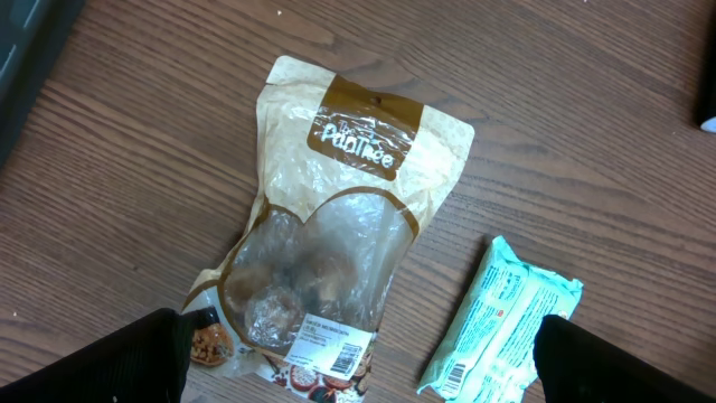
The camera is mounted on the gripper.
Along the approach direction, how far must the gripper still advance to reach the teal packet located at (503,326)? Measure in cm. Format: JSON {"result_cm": 12.3}
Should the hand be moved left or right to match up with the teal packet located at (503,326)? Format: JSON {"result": "right"}
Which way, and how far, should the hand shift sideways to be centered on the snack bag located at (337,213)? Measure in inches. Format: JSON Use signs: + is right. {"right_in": -0.6}
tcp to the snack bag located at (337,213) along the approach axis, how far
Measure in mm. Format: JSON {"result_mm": 147}
